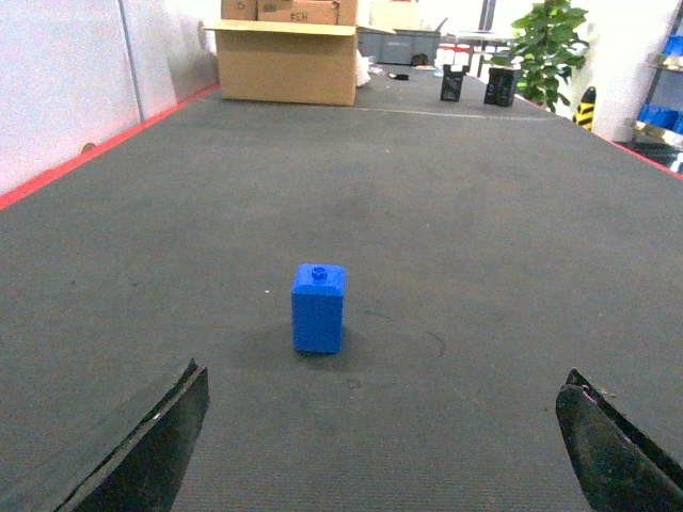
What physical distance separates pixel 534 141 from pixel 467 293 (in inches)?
32.78

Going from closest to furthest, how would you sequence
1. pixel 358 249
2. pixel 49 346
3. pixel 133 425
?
pixel 133 425, pixel 49 346, pixel 358 249

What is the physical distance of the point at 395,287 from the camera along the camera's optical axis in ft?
1.644

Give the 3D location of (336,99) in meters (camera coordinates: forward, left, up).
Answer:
(1.449, 0.046, 0.566)

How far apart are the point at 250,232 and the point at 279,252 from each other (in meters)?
0.074

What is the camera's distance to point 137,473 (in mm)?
74

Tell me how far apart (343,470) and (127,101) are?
43.74 inches

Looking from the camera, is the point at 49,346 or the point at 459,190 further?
the point at 459,190

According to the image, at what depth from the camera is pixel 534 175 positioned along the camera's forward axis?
2.974 feet

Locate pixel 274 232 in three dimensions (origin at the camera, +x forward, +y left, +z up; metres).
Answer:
(0.612, 0.107, 0.050)

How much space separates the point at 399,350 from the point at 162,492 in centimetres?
33.8

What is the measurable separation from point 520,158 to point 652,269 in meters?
0.512

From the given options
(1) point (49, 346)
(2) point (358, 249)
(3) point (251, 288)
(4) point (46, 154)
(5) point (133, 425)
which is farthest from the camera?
(4) point (46, 154)

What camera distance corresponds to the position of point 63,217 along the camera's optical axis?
2.062ft

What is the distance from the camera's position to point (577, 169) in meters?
0.958

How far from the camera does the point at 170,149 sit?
93.6cm

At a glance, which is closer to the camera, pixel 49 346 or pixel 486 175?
pixel 49 346

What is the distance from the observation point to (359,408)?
1.139 ft

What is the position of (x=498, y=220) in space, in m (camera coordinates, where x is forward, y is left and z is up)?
(0.692, -0.239, 0.076)

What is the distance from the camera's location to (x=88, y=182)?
749mm

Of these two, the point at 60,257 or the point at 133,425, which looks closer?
the point at 133,425

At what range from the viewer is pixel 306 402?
349mm

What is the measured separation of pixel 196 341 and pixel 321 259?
0.645 feet
